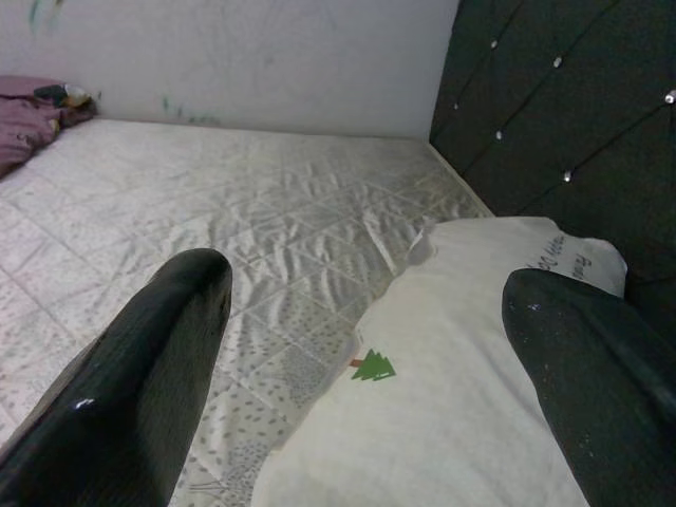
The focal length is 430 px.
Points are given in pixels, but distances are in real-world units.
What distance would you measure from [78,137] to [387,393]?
1129mm

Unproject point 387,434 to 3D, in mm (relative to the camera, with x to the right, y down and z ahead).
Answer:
(38, 154, 363)

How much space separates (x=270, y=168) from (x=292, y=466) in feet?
2.740

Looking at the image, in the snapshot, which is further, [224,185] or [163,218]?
[224,185]

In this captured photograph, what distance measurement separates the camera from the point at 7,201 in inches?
32.65

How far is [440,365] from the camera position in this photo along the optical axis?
39.9 cm

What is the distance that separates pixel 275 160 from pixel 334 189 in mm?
220

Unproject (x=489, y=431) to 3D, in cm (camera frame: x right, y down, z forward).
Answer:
(12.0, 14.5, 34.8)

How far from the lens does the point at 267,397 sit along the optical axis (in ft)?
1.727

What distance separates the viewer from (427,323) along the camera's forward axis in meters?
0.447

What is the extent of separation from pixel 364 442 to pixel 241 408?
0.663 feet

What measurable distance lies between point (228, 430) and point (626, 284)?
614 millimetres

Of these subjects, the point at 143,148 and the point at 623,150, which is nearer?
the point at 623,150

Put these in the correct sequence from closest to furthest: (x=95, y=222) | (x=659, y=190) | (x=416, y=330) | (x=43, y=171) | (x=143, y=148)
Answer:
1. (x=416, y=330)
2. (x=659, y=190)
3. (x=95, y=222)
4. (x=43, y=171)
5. (x=143, y=148)

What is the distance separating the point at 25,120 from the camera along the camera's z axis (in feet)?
3.480

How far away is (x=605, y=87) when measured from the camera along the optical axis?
2.283 feet

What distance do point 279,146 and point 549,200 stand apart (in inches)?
29.18

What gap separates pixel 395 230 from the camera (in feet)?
2.980

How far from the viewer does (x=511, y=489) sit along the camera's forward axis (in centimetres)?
31.7

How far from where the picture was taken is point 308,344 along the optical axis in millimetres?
610

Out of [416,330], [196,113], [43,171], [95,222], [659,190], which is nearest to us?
[416,330]

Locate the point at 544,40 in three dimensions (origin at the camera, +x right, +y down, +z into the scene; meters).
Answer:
(0.401, -0.424, 0.846)

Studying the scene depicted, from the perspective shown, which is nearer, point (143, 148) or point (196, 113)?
point (143, 148)
